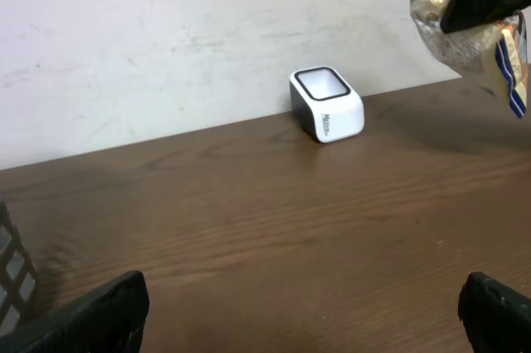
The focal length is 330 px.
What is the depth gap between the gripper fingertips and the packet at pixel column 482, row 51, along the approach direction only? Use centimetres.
27.8 cm
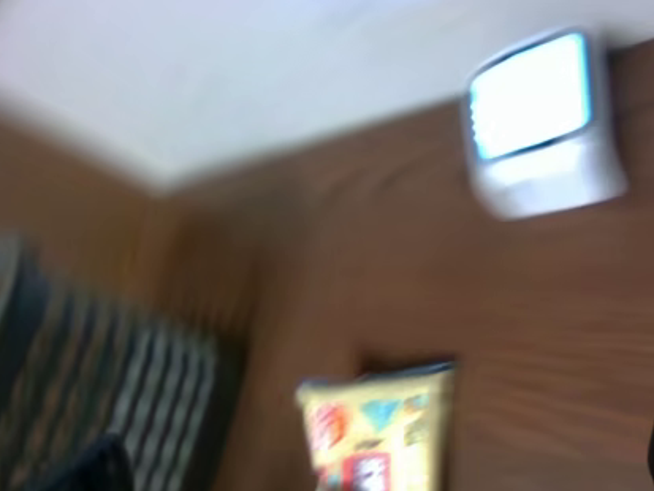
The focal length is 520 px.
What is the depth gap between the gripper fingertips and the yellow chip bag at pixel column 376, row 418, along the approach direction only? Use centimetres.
26.4 cm
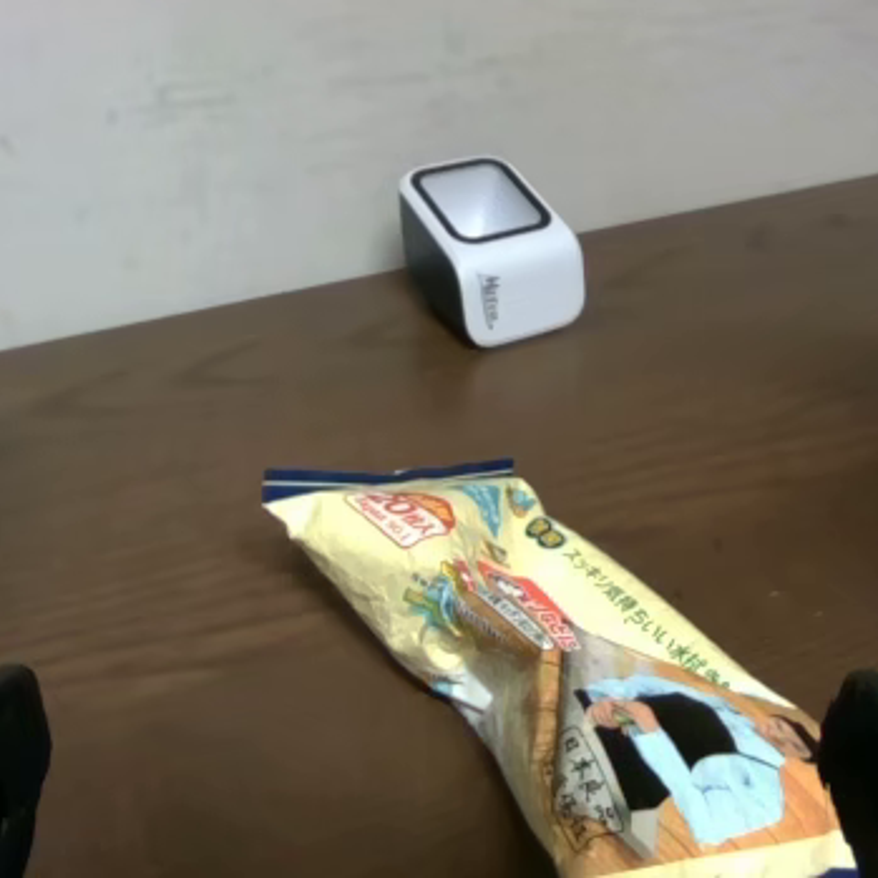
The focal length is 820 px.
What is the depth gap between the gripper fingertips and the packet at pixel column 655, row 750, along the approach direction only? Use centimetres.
7.6 cm
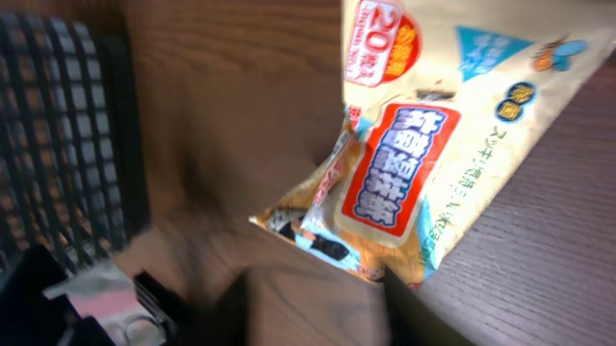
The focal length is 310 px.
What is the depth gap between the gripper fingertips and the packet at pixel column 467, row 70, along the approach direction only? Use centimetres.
8.6 cm
